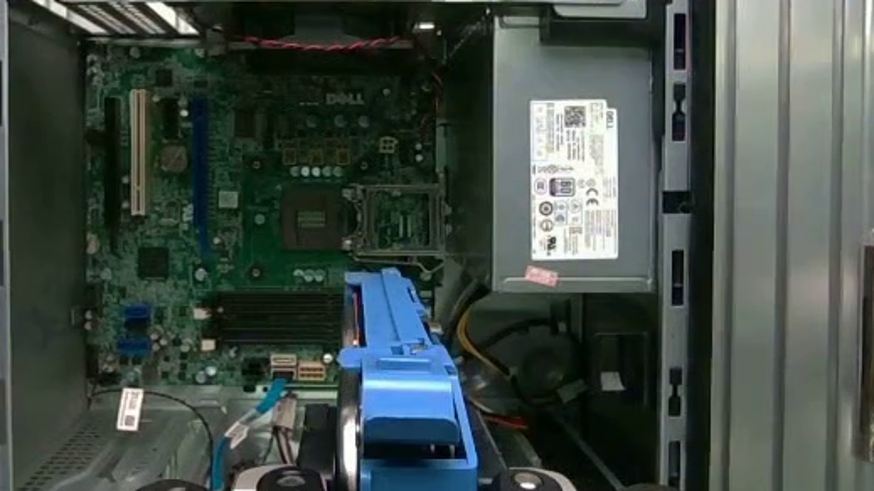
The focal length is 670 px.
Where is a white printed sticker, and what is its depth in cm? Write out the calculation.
Pixel: (573, 131)
Edges: (574, 100), (574, 258)
Apparent size = 258 - 100 = 158 px
True size ~ 7.7 cm
Distance from the camera = focal length * true size / apparent size = 670 * 7.7 / 158 = 32.7 cm
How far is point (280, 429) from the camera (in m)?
0.46
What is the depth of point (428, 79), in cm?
46.0
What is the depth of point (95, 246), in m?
0.46
